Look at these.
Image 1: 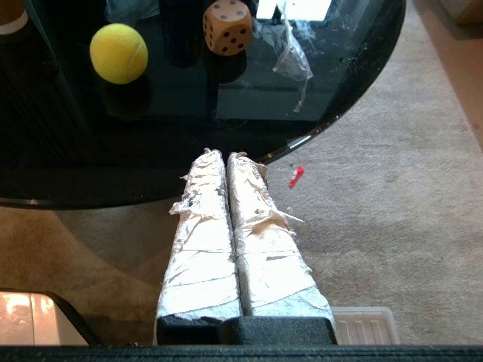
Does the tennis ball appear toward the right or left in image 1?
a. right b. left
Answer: b
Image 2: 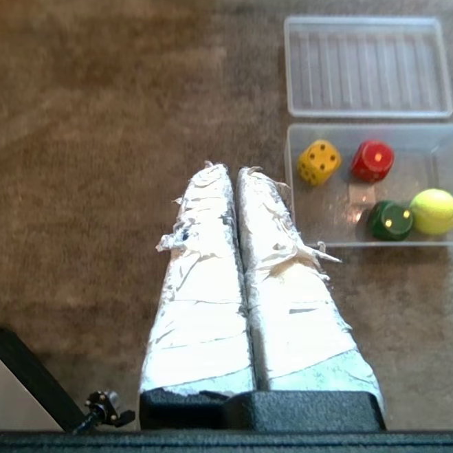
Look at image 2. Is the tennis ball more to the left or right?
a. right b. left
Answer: a
